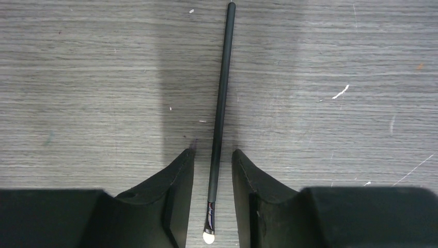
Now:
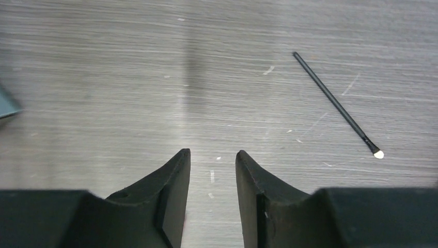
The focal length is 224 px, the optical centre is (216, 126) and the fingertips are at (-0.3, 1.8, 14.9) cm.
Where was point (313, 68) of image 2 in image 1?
[418, 86]
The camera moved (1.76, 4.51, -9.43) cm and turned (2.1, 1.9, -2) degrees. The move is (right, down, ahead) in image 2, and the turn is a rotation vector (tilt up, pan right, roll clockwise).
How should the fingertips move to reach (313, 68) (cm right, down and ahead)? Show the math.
Match in image 1: (418, 86)
Lens distortion: small
Corrected for the turn = (418, 86) rotated by (-2.1, -1.9, 2) degrees = (405, 102)
Shift in x = 405 − 313 = 92 px
Pixels from centre = 405 − 216 = 189 px
Depth = (focal length × move right − pixels from centre × move ahead) / shift = (224 × 1.76 − 189 × (-9.43)) / 92 = (394.24 − (-1782.27)) / 92 = 2176.51 / 92 = 23.7 cm
Right of the camera = (x − centre x) × depth / focal length = (313 − 216) × 23.7 / 224 = 10.3 cm
Down from the camera = (y − centre y) × depth / focal length = (68 − 126) × 23.7 / 224 = -6.1 cm
Offset = (right, down, depth) − fingertips = (10.3, -6.1, 23.7) − (-0.3, 1.8, 14.9) = (10.6, -7.9, 8.8) cm
Is that point where the fingertips would close? no
